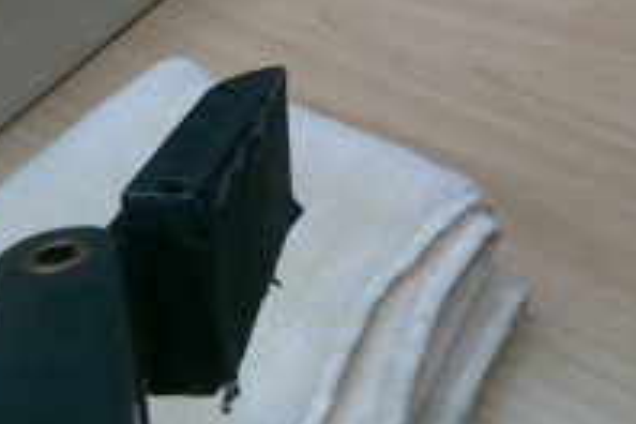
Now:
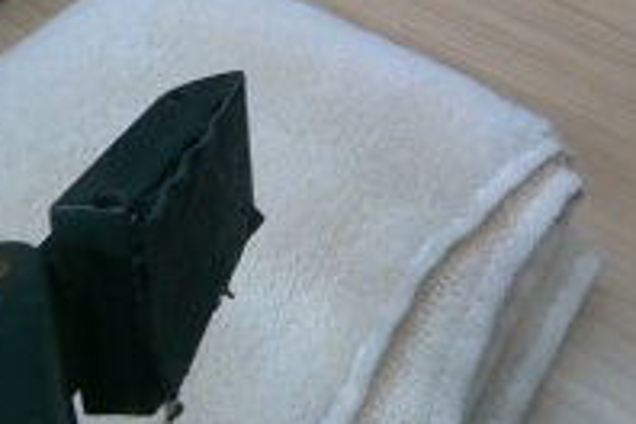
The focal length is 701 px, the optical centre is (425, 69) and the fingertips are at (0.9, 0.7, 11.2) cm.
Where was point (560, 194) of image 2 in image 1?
[478, 235]
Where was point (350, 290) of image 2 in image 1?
[318, 322]
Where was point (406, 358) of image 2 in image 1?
[363, 372]
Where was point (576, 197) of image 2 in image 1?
[494, 237]
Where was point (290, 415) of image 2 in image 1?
[273, 422]
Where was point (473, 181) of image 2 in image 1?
[410, 229]
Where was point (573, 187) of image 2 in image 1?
[489, 229]
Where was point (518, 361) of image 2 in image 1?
[457, 373]
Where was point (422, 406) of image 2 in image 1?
[376, 408]
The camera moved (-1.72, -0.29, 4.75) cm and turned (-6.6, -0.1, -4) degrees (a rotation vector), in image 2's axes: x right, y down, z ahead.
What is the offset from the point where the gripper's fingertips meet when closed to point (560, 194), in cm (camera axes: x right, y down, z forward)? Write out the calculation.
Match in image 1: (478, 235)
Lens distortion: small
Without the rotation = (478, 235) rotated by (6.6, 0.1, 4) degrees = (469, 155)
Disparity in x = 469 - 560 = -91 px
Pixels from centre = 469 - 425 = 44 px
Depth = (focal length × move right - pixels from centre × move ahead) / disparity = (701 × (-1.72) - 44 × 4.75) / (-91) = (-1205.72 - 209) / (-91) = -1414.72 / (-91) = 15.5 cm
Right of the camera = (x - centre x) × depth / focal length = (560 - 425) × 15.5 / 701 = 3.0 cm
Down from the camera = (y - centre y) × depth / focal length = (194 - 69) × 15.5 / 701 = 2.8 cm
Offset = (right, down, depth) - fingertips = (3.0, 2.8, 15.5) - (0.9, 0.7, 11.2) = (2.1, 2.1, 4.3) cm
Would closing now pinch that exact spot? no
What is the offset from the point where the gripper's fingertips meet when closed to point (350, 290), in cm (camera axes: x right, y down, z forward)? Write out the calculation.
Match in image 1: (318, 322)
Lens distortion: small
Without the rotation = (318, 322) rotated by (6.6, 0.1, 4) degrees = (309, 226)
Disparity in y = 226 - 290 = -64 px
Pixels from centre = 226 - 69 = 157 px
Depth = (focal length × move down - pixels from centre × move ahead) / disparity = (701 × (-0.29) - 157 × 4.75) / (-64) = (-203.29 - 745.75) / (-64) = -949.04 / (-64) = 14.8 cm
Right of the camera = (x - centre x) × depth / focal length = (350 - 425) × 14.8 / 701 = -1.6 cm
Down from the camera = (y - centre y) × depth / focal length = (290 - 69) × 14.8 / 701 = 4.7 cm
Offset = (right, down, depth) - fingertips = (-1.6, 4.7, 14.8) - (0.9, 0.7, 11.2) = (-2.5, 4.0, 3.6) cm
Would closing now pinch that exact spot? no
